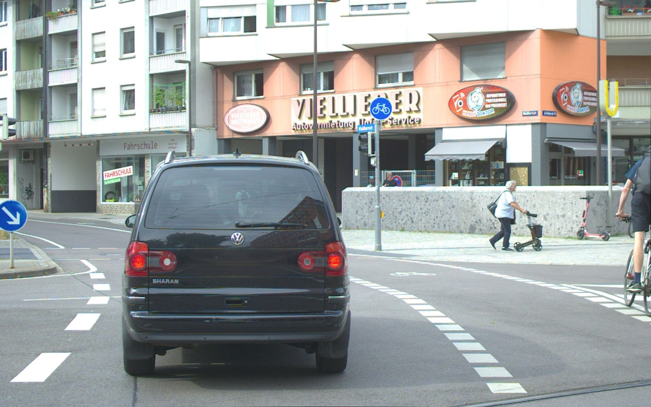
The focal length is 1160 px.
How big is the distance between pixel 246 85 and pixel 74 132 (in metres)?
10.9

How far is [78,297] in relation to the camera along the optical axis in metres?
15.7

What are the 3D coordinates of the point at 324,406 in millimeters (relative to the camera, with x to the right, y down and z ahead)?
(10, 1410, 7951)

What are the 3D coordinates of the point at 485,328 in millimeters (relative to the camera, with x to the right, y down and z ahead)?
(1673, 1331, 12036)

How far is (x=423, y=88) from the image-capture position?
4600 cm

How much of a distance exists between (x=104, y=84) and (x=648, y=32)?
28.1 m

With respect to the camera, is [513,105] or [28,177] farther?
[28,177]

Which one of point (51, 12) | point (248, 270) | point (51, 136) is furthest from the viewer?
point (51, 12)

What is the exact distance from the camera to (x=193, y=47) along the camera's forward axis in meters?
56.8

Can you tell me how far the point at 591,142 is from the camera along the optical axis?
142ft

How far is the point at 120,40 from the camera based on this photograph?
5866 centimetres

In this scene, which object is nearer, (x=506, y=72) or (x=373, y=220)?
(x=373, y=220)

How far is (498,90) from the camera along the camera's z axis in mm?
43266

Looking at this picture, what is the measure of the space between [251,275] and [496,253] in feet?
67.2

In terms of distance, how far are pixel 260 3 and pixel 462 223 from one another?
65.5 feet

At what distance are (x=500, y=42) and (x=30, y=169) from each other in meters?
32.0

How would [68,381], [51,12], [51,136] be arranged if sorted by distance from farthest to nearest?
[51,12], [51,136], [68,381]

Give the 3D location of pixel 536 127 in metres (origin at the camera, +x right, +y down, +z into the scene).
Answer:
(7.78, -2.60, 42.39)

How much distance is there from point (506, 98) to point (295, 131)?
11.6m

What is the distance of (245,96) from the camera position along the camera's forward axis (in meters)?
53.9

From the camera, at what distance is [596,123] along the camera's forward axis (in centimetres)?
4374

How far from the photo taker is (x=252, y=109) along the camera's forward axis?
5313cm

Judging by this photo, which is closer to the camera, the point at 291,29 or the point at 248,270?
the point at 248,270
